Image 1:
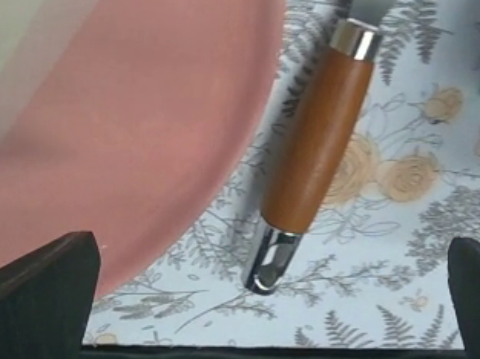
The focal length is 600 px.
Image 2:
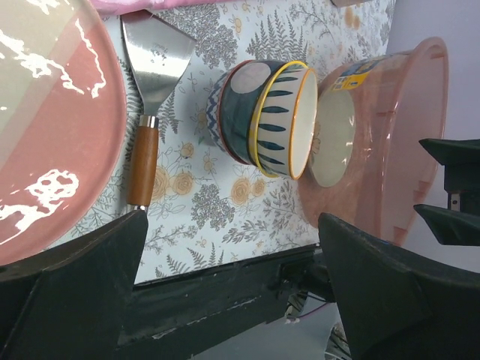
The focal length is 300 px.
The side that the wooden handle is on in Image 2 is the left.
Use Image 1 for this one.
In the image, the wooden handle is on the right.
